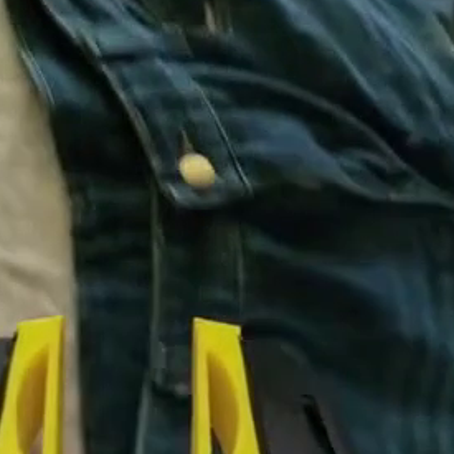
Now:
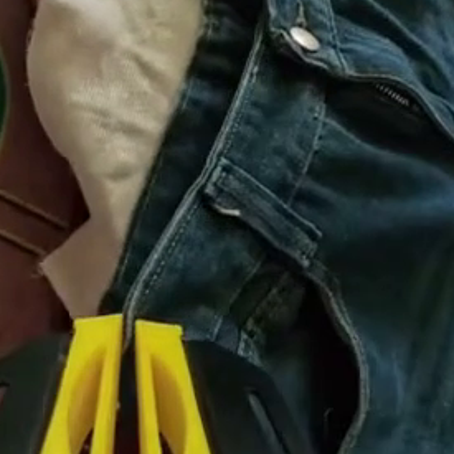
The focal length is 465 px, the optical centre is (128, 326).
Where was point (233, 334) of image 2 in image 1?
out of view
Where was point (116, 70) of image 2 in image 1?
out of view
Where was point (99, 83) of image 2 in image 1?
out of view
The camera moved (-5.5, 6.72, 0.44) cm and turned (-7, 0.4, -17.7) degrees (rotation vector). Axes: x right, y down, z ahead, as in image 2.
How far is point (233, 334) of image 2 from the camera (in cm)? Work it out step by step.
Same point in image 1: out of view, so can't triangulate
Depth ≈ 24.0 cm
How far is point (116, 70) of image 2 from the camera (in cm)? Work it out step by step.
Same point in image 1: out of view, so can't triangulate
Depth ≈ 23.2 cm
